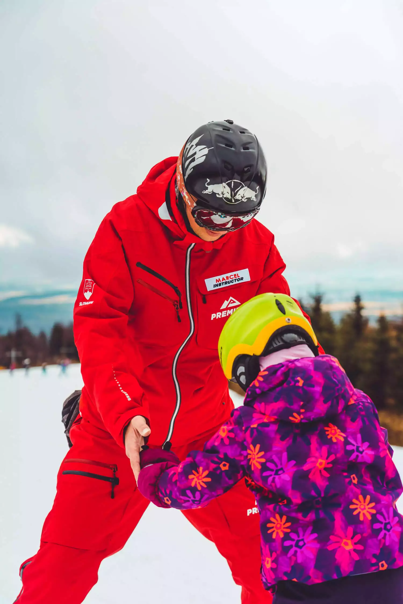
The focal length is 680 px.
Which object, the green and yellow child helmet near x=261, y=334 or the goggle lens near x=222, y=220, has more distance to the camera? goggle lens
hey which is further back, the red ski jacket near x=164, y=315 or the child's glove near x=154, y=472 red ski jacket
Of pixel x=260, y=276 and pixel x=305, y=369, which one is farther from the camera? pixel x=260, y=276
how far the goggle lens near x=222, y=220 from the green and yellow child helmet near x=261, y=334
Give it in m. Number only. 0.39
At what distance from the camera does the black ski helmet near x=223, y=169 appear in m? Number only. 1.72
